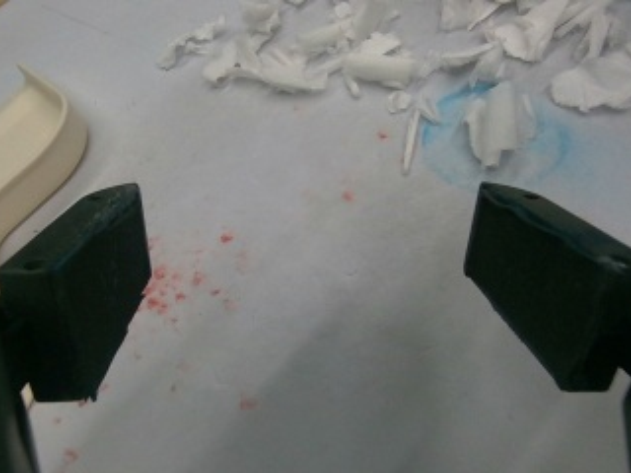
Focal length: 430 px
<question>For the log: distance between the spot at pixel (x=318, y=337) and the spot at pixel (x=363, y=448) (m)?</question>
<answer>0.032</answer>
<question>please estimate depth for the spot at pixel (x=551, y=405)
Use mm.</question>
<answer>106</answer>
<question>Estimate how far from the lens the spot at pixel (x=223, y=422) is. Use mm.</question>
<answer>120</answer>
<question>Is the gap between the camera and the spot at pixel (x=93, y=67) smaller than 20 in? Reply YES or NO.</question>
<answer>YES</answer>
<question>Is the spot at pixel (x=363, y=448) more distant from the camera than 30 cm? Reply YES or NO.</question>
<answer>NO</answer>
